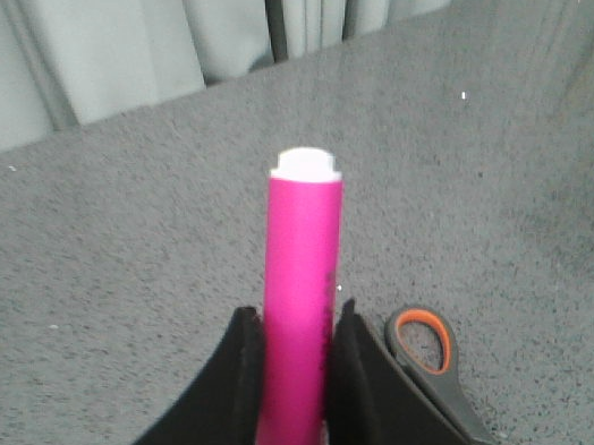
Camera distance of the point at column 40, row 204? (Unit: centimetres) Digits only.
41.9
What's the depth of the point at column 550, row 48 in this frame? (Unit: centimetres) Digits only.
62.9
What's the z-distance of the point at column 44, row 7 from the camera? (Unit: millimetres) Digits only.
422
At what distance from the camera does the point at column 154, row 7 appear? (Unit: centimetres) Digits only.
46.1
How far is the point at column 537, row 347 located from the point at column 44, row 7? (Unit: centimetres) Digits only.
42.3
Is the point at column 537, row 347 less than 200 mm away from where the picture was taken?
Nope.
